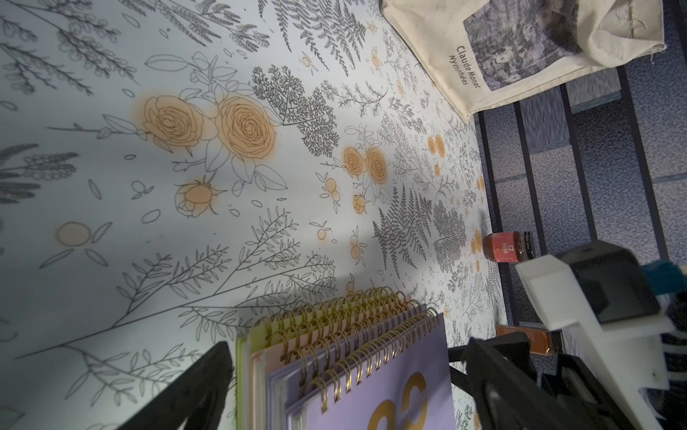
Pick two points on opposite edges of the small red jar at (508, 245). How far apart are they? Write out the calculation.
Actual size ≈ 6.0 cm
Opposite edges: (508, 232), (508, 262)
Size in pixels = 262 - 232 = 30 px
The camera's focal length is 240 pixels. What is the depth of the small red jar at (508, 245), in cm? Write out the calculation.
Depth = focal length · actual size / size in pixels = 240 · 6.0 / 30 = 48.0 cm
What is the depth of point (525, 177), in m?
0.629
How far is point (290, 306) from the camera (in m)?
0.165
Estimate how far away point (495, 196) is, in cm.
67.4
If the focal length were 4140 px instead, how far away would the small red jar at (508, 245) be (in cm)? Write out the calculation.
Depth = focal length · actual size / size in pixels = 4140 · 6.0 / 30 = 828.0 cm
